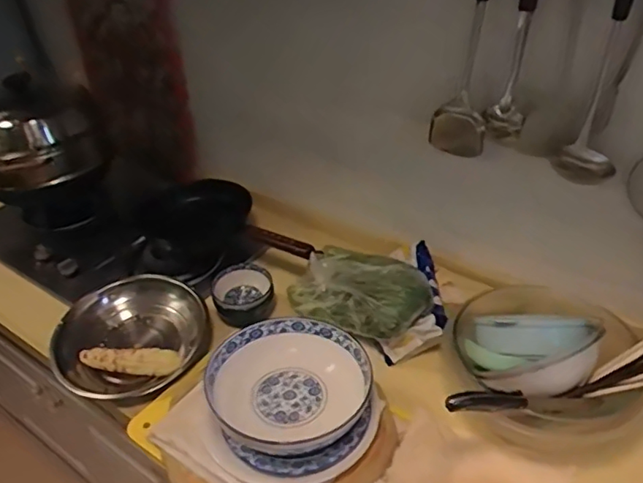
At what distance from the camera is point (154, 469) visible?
1088 millimetres

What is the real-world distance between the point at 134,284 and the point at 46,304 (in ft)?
0.98

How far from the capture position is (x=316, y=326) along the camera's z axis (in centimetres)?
86.7

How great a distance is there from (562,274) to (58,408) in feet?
3.63

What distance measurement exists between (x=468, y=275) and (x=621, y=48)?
1.640ft

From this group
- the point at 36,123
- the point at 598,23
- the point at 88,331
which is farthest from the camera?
the point at 36,123

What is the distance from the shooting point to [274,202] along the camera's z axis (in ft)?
4.54

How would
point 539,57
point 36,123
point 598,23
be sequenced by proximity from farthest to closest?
point 36,123 → point 539,57 → point 598,23

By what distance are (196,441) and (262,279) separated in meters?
0.36

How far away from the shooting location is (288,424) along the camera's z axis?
76.2 centimetres

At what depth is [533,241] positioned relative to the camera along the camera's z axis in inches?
40.26

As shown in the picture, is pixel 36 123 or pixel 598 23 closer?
pixel 598 23

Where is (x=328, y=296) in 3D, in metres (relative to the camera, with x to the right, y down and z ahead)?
(0.012, 0.098, 1.004)

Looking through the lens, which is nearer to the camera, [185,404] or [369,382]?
[369,382]

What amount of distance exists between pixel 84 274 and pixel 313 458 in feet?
2.30

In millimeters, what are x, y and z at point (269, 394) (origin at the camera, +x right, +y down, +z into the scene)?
(-73, 217, 791)

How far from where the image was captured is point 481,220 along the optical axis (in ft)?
3.37

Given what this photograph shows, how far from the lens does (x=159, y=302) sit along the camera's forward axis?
104.0 cm

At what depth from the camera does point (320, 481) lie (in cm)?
73.7

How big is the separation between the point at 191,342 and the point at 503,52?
2.237 feet

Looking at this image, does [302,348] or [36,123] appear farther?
[36,123]

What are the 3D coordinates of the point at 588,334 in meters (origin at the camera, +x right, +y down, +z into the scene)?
(0.364, 0.126, 0.761)

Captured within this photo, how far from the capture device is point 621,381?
758 mm
